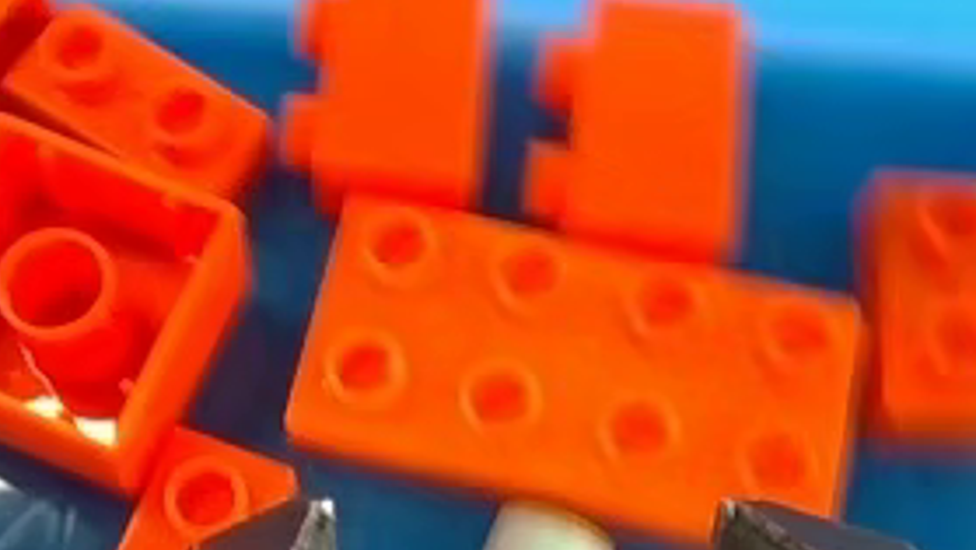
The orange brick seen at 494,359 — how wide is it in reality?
around 1.2 inches
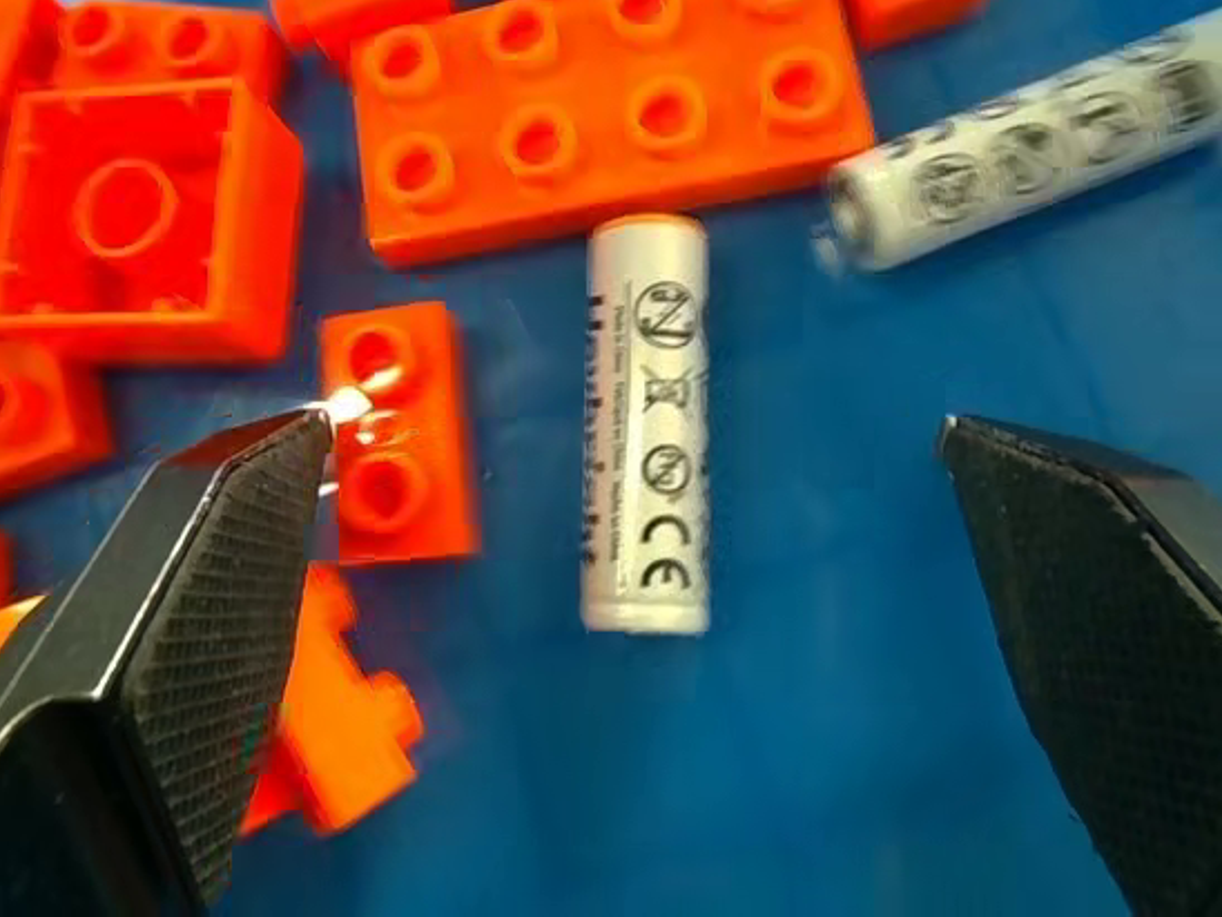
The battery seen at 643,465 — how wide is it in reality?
around 0.6 inches
